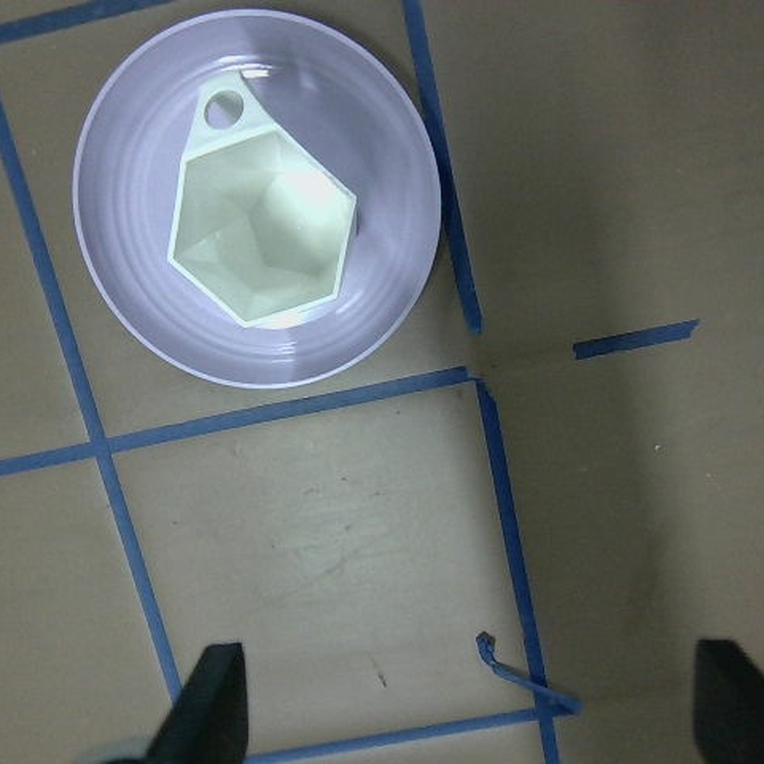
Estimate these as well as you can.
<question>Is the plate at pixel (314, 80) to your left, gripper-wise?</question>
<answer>yes</answer>
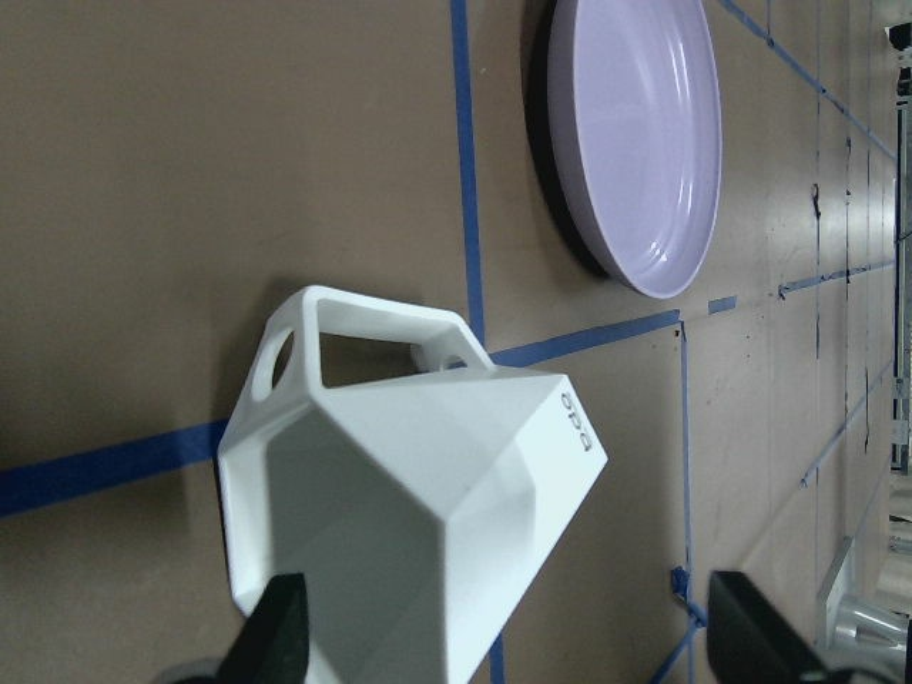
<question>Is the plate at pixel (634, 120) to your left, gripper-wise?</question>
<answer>no</answer>
